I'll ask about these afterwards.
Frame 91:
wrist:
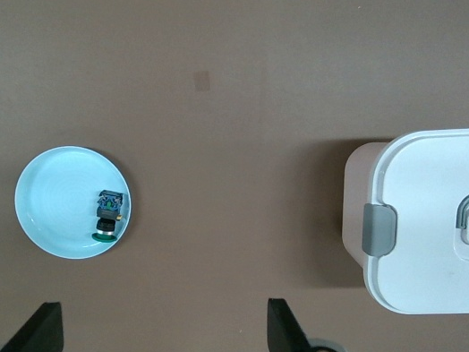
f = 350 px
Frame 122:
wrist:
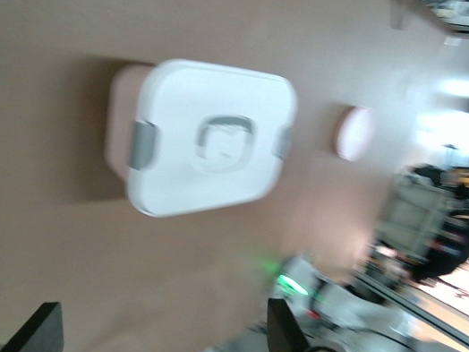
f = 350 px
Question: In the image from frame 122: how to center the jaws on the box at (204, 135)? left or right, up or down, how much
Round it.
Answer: Right by 3 centimetres, then up by 9 centimetres

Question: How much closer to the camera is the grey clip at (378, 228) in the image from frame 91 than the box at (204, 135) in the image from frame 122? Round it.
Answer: 12 centimetres

